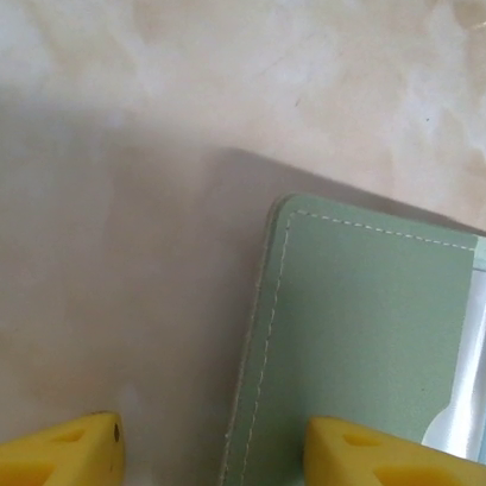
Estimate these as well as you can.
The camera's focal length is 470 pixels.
Forward gap along the gripper's pointing direction between gripper tips and the holder at [361, 322] in meters?
0.014

Need to align with the holder at [361, 322]: what's my horizontal and vertical correction in meters? Positive means right and down.
0.031, -0.019

